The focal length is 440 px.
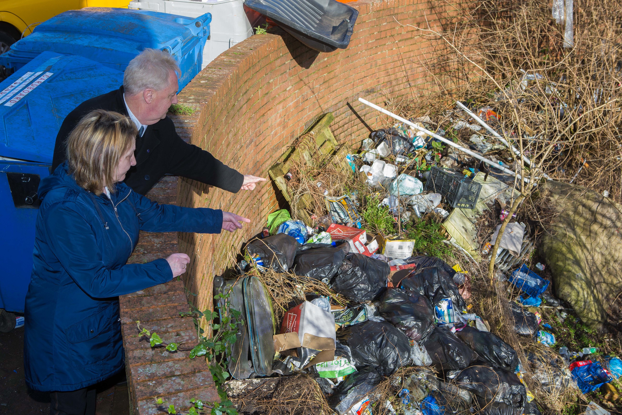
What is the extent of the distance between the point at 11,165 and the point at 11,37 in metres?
5.09

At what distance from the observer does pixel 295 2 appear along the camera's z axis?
518cm

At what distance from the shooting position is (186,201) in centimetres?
291

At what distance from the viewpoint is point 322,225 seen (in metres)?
4.86

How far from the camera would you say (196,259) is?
291 cm

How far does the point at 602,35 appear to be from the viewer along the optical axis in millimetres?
6730

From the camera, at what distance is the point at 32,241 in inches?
129

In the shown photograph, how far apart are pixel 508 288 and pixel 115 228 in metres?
4.34

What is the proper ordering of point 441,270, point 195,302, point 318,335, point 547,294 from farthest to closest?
point 547,294
point 441,270
point 318,335
point 195,302

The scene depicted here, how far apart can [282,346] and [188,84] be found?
2.09m

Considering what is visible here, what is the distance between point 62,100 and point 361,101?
12.4 ft

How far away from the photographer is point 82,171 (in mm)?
1705

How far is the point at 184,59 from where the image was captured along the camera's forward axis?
4.71 meters

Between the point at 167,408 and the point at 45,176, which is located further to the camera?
the point at 45,176

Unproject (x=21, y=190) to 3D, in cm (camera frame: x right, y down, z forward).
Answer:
(-204, -12, 311)

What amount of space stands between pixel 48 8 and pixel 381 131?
5.35 meters

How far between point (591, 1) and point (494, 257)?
5.12 meters

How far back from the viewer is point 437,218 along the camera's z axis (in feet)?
17.5

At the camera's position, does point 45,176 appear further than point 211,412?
Yes

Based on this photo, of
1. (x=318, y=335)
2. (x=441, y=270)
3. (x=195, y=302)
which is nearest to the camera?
(x=195, y=302)

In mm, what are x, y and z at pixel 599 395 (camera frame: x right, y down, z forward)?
(2746, 1790, 4207)

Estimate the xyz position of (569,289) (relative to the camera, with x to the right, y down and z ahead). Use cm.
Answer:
(289, 92, 494)

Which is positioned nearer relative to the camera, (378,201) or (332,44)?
(332,44)
